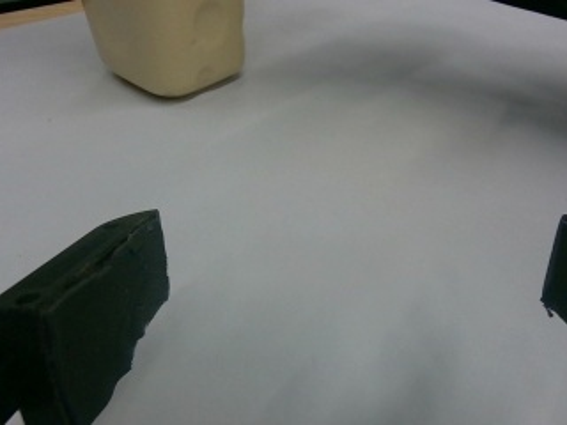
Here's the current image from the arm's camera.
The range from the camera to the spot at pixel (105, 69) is 30cm.
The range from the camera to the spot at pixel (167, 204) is 20cm.
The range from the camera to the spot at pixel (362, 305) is 16cm.
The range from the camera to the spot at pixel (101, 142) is 23cm.
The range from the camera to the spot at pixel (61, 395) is 6cm.
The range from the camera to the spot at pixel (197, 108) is 27cm.
